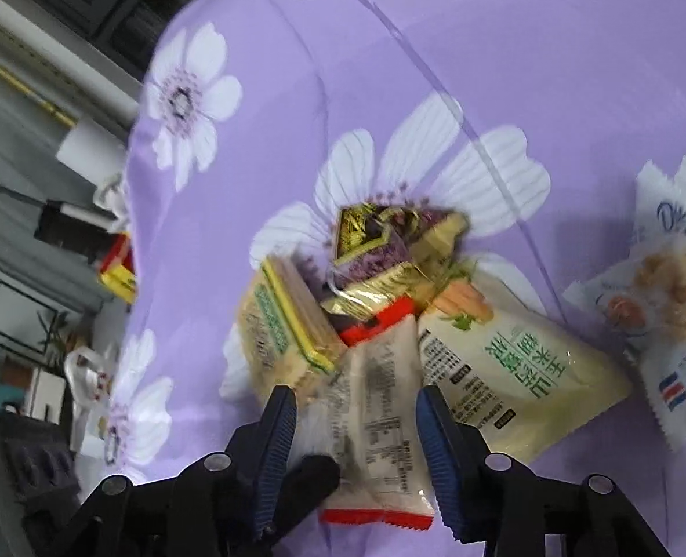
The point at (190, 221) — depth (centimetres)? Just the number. 40.7
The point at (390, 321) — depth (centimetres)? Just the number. 15.3
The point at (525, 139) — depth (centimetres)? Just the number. 18.2
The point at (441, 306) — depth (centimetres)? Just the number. 14.5
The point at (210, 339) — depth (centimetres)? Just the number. 26.9
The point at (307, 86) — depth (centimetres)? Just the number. 36.7
